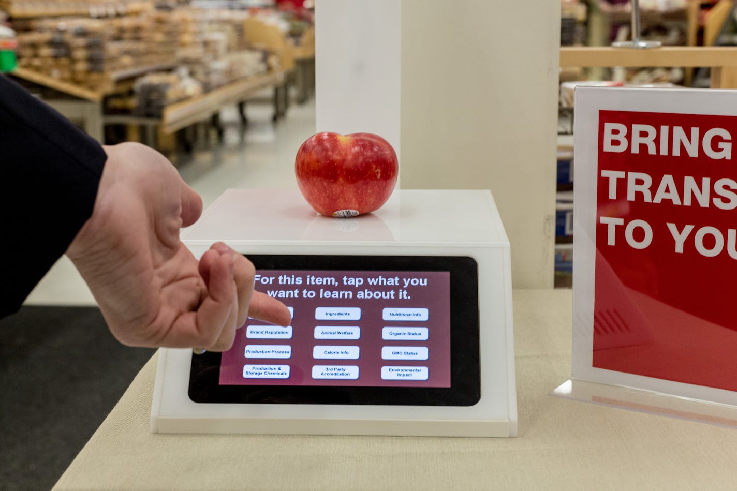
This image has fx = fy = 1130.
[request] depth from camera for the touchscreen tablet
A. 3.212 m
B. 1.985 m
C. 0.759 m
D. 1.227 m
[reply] C. 0.759 m
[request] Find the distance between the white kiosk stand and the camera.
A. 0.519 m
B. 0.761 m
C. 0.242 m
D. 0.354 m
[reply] B. 0.761 m
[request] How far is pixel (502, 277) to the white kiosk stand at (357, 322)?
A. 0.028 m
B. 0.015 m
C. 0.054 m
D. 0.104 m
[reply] D. 0.104 m
